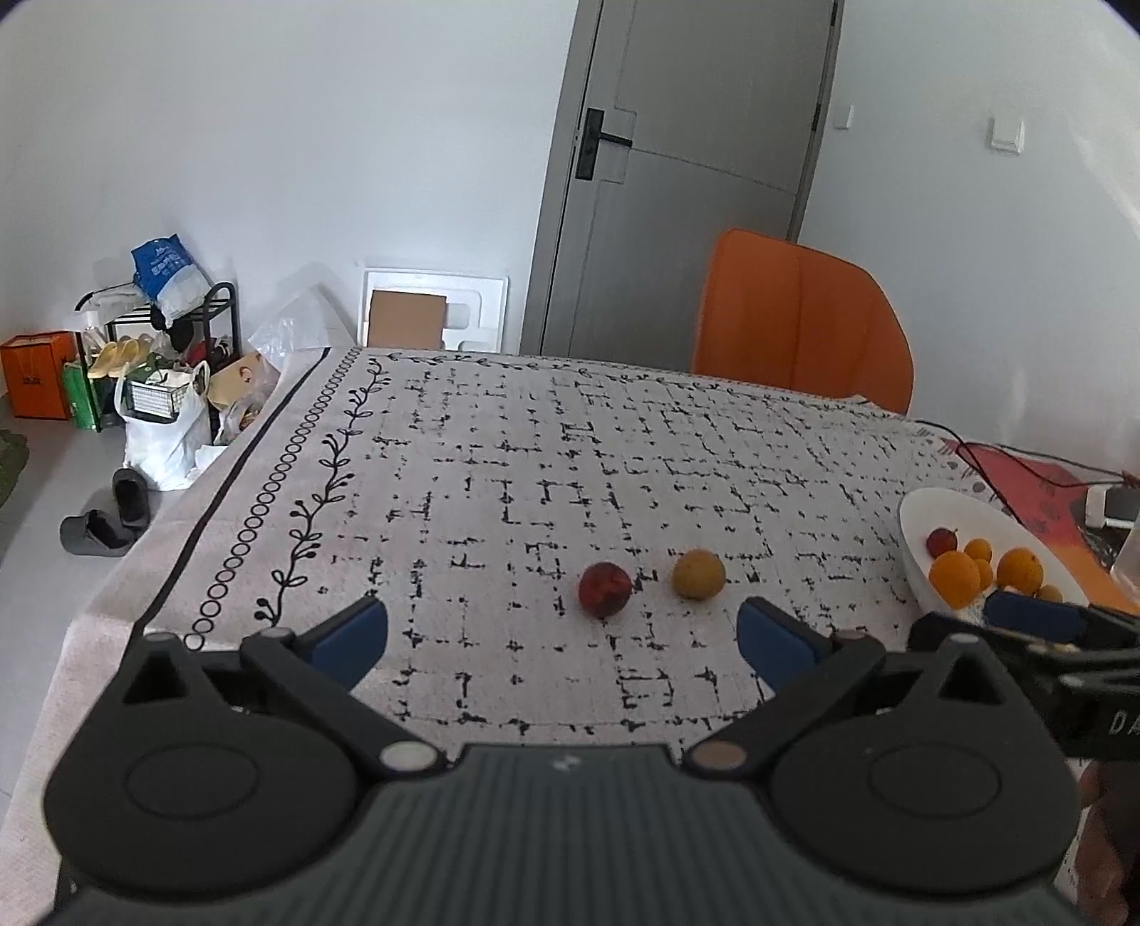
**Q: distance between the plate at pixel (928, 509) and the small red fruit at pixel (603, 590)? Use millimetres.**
273 mm.

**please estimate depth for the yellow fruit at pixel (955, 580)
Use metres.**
0.26 m.

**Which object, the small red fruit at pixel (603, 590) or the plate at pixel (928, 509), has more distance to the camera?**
The plate.

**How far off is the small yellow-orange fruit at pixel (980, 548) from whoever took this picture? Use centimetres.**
30 cm.

